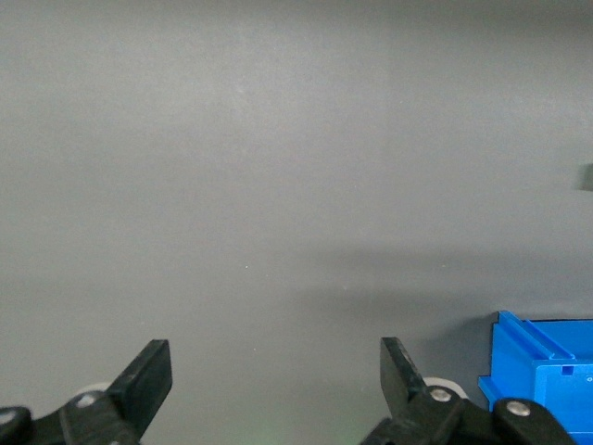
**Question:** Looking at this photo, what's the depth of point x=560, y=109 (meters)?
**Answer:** about 0.51 m

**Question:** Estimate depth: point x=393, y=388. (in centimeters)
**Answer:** about 13 cm

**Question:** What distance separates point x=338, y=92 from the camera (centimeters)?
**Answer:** about 52 cm

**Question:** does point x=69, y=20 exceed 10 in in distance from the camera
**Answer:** yes

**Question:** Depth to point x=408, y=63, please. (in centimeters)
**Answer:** about 51 cm

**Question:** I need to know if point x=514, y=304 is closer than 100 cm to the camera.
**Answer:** yes

